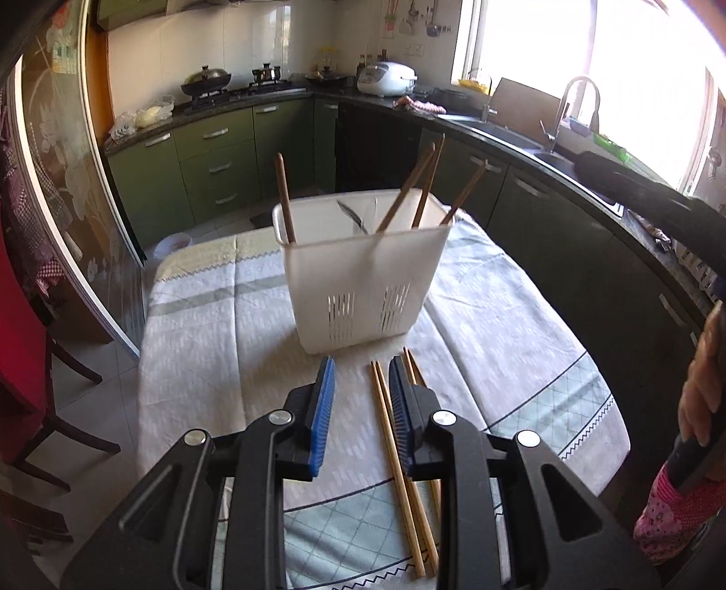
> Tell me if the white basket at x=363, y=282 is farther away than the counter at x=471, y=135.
No.
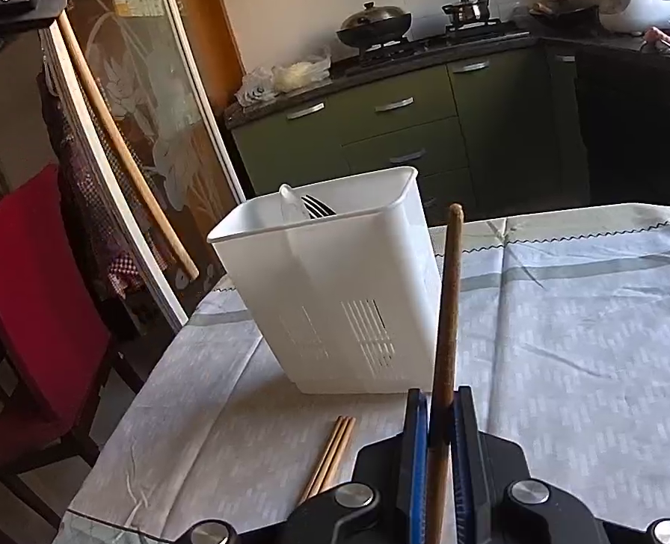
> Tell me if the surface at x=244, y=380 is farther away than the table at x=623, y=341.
Yes.
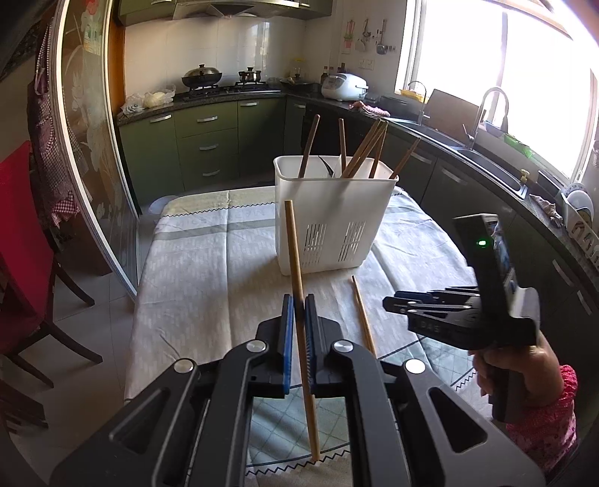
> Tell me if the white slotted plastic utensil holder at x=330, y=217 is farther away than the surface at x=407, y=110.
No.
